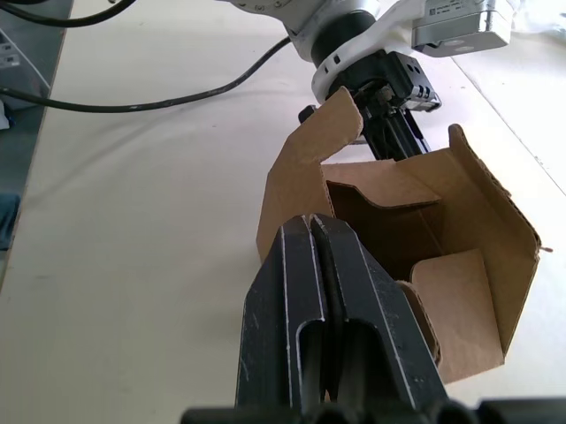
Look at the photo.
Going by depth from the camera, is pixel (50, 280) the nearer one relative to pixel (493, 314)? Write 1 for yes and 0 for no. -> 0
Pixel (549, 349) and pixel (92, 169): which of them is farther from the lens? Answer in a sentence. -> Out of pixel (549, 349) and pixel (92, 169), the one further from the camera is pixel (92, 169).
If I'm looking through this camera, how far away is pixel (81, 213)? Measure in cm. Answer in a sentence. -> From the viewpoint of this photo, pixel (81, 213) is 19.5 cm away.
